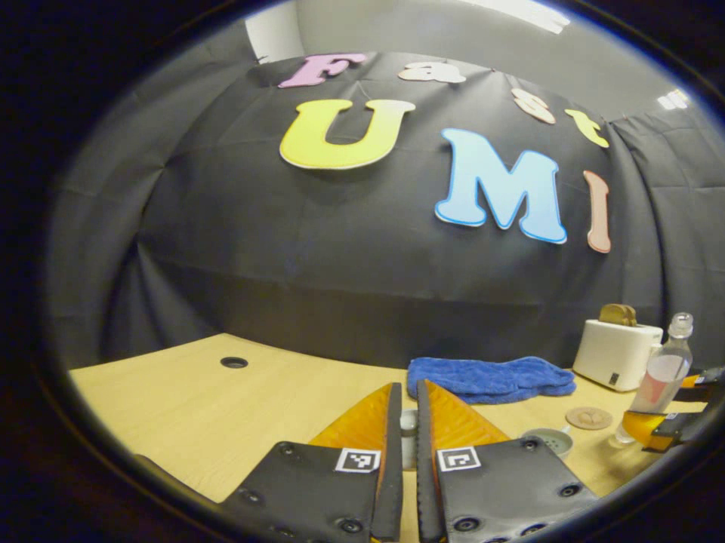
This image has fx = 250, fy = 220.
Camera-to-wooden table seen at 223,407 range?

24.5cm.

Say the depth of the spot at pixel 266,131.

57.6cm.

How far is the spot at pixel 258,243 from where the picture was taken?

54.1cm.

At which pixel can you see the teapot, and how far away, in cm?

Teapot not visible.

